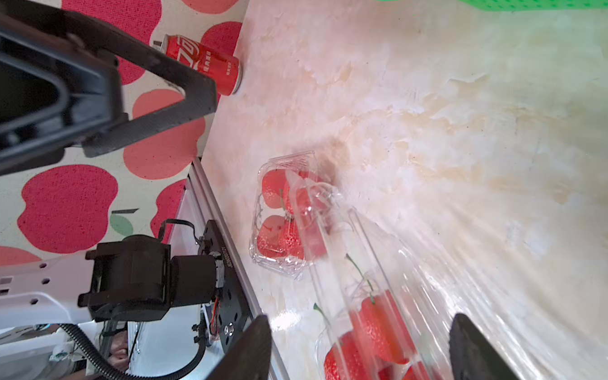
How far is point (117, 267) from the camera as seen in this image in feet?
1.251

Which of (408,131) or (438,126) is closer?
(438,126)

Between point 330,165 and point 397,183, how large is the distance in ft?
0.287

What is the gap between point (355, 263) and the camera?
25.0 centimetres

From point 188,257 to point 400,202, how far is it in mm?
325

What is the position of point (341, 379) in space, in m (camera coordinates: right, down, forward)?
(0.027, 0.116, 0.210)

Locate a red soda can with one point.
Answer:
(203, 63)

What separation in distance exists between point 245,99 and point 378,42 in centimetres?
29.3

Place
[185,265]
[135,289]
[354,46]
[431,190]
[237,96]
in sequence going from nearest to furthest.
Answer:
1. [431,190]
2. [354,46]
3. [135,289]
4. [185,265]
5. [237,96]

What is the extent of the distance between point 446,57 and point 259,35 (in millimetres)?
370

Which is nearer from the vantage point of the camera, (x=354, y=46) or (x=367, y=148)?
(x=367, y=148)

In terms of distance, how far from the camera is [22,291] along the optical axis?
34.5 cm

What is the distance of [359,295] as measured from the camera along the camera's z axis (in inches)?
9.34

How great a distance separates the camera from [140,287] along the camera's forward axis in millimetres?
379

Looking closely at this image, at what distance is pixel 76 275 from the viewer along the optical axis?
366 millimetres

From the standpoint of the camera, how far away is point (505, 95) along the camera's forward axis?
0.162 meters

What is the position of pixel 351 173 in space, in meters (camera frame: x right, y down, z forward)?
(0.045, -0.014, 0.269)

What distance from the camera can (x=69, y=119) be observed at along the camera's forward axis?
0.102 meters
